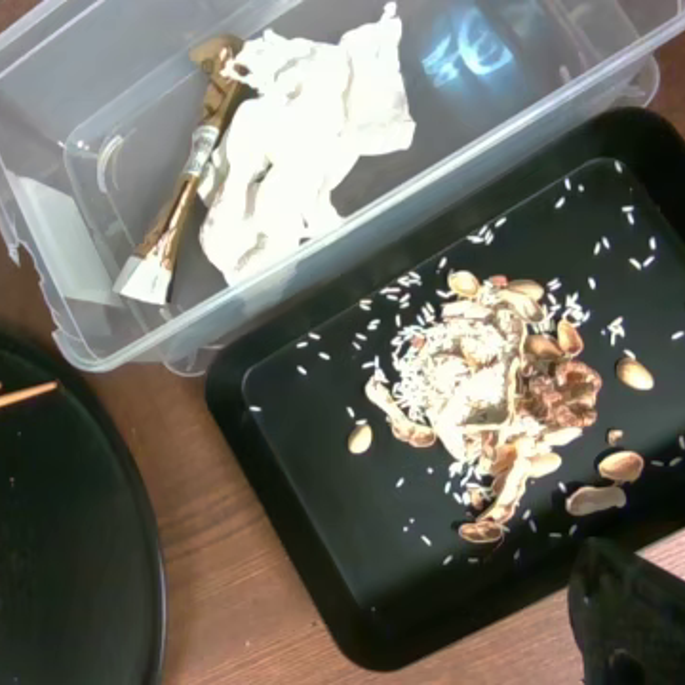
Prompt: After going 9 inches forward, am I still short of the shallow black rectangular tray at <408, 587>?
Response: no

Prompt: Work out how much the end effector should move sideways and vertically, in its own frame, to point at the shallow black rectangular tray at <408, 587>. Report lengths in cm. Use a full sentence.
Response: In the gripper's own frame, pointing the fingers straight at the shallow black rectangular tray at <408, 587> calls for a shift of 7.3 centimeters to the right and 19.5 centimeters down.

